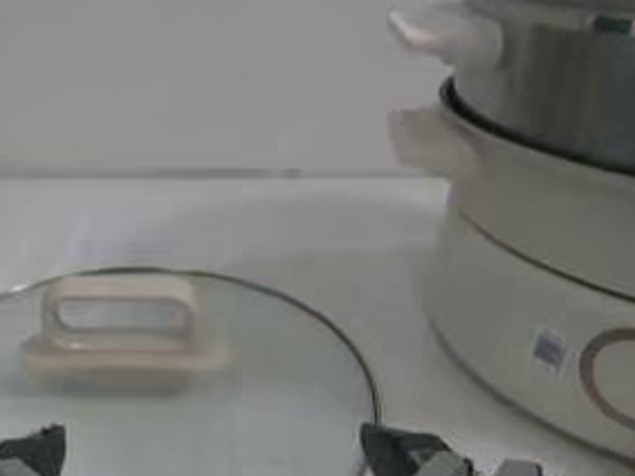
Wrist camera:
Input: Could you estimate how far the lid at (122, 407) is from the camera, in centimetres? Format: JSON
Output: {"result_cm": 39.7}
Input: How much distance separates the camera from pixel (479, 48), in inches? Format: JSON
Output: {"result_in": 14.9}
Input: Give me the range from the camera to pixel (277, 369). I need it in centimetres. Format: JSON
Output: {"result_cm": 44.3}
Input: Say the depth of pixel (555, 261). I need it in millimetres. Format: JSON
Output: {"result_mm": 377}
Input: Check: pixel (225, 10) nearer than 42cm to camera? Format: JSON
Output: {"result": false}
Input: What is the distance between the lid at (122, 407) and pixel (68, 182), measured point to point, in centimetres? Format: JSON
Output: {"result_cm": 37.1}
